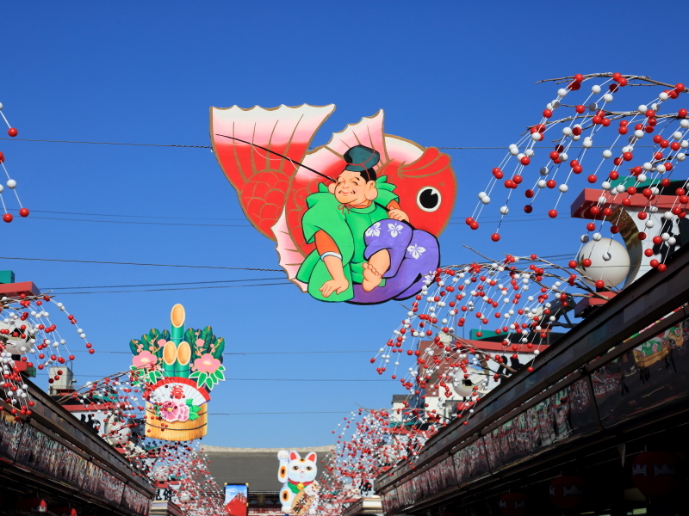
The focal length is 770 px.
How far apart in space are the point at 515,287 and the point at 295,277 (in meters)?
4.53

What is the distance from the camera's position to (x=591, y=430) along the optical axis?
27.7ft

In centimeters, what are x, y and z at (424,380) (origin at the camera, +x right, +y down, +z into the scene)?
(155, 238, 1497)

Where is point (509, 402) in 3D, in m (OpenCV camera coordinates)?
(2.50, 2.20, 11.69)

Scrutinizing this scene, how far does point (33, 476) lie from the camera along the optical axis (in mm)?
14009

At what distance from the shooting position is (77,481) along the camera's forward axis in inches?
655

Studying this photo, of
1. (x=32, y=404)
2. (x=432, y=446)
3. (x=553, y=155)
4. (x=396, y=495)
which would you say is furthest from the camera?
(x=396, y=495)

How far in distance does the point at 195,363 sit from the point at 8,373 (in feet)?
76.3

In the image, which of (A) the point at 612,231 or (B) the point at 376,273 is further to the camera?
(B) the point at 376,273

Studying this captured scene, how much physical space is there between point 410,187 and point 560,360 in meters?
6.34

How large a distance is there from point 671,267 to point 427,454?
13.1 meters

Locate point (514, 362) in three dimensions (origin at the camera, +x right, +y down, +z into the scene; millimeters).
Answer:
(4647, 2859, 21090)

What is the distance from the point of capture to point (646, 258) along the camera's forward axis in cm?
1530

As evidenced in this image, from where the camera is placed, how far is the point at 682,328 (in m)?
6.45

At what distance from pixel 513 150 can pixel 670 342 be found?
217 centimetres

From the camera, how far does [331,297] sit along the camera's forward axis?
1397 cm

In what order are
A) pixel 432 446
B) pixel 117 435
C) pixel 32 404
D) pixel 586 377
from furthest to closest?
pixel 117 435, pixel 432 446, pixel 32 404, pixel 586 377

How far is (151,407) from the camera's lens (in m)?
26.8

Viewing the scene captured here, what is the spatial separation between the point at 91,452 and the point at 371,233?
8.70 m

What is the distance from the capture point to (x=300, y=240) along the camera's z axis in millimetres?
14233

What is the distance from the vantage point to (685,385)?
256 inches

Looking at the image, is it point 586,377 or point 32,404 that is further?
point 32,404

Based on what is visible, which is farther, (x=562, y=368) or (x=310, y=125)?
(x=310, y=125)
